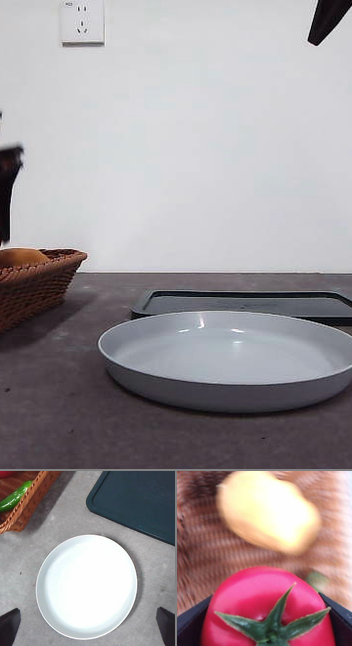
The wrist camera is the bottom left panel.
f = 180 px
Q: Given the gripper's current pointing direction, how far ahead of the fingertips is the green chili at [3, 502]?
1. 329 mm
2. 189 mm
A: 1
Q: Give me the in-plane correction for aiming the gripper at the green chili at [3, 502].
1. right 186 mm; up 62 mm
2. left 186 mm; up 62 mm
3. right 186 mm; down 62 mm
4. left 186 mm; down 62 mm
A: 2
